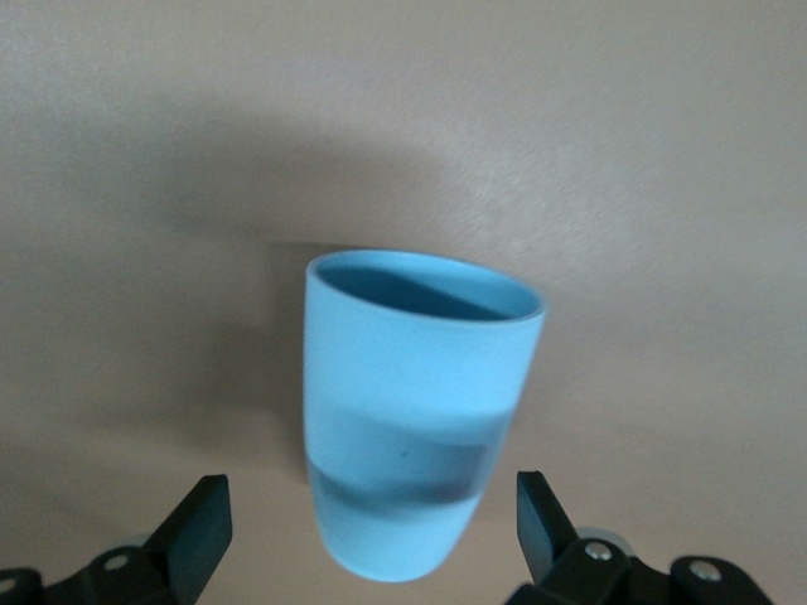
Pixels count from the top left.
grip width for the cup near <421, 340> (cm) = 7.0
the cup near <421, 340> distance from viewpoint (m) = 0.135
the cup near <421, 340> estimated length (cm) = 11.9
